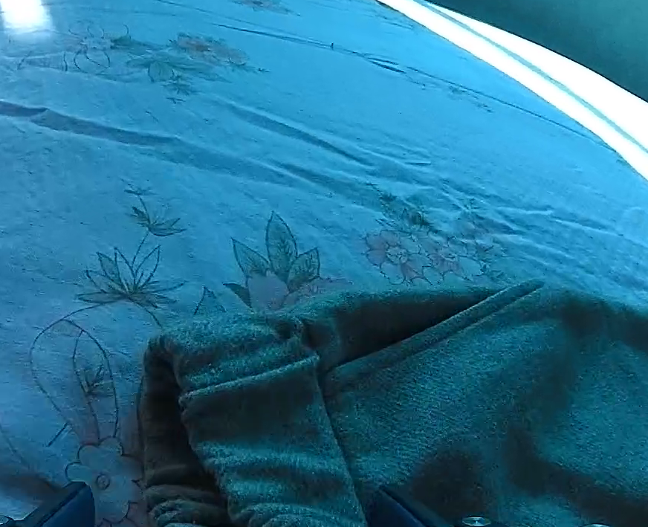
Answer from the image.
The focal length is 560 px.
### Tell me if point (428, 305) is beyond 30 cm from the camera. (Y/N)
N

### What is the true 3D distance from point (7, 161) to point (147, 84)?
Roughly 12.1 cm.

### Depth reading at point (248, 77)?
Its depth is about 38.1 cm.

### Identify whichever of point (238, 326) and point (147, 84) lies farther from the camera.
Point (147, 84), it's more distant.

